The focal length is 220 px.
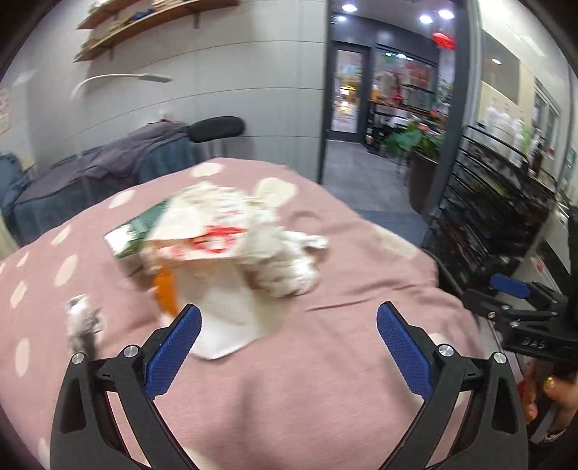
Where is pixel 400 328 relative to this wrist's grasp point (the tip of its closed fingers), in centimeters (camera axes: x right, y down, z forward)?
(4.7, 0.2, -4.9)

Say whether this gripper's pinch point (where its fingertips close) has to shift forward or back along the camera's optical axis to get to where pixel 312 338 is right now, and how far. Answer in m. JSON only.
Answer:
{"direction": "forward", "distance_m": 0.033}

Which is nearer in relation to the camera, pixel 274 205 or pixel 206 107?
pixel 274 205

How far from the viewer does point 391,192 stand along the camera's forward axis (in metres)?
2.307

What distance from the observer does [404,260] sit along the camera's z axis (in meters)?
0.216

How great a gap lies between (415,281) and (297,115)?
1.185 meters

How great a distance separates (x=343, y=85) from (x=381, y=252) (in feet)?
14.377

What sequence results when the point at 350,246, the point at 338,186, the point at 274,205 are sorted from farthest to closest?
1. the point at 338,186
2. the point at 274,205
3. the point at 350,246

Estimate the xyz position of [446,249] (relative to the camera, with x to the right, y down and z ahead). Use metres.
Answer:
(0.828, 0.036, 0.969)

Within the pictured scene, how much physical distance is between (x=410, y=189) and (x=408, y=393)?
228.1 cm

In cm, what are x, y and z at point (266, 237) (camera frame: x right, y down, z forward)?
(-2.1, -0.4, 19.1)

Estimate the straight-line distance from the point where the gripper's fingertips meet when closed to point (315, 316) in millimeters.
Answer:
62

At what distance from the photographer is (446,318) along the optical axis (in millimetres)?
162

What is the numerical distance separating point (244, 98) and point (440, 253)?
1.395m

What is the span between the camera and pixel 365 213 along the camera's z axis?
5.412ft

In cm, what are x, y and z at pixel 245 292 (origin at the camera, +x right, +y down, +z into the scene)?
(-4.4, 4.8, 20.8)

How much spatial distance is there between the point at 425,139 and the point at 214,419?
2.564 m

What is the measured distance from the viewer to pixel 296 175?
0.392m

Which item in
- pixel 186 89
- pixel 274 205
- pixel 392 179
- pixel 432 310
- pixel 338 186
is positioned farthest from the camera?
pixel 392 179

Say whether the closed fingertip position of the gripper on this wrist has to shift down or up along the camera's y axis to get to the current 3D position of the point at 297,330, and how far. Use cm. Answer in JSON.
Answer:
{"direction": "down", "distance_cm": 3.9}

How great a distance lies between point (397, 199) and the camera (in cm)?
215.9

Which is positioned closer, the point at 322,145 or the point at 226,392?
the point at 226,392

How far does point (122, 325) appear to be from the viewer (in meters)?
0.164

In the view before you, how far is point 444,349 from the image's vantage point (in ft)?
0.204

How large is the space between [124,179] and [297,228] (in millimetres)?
742

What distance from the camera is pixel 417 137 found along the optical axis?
161.1 cm

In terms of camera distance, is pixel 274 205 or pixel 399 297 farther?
pixel 274 205
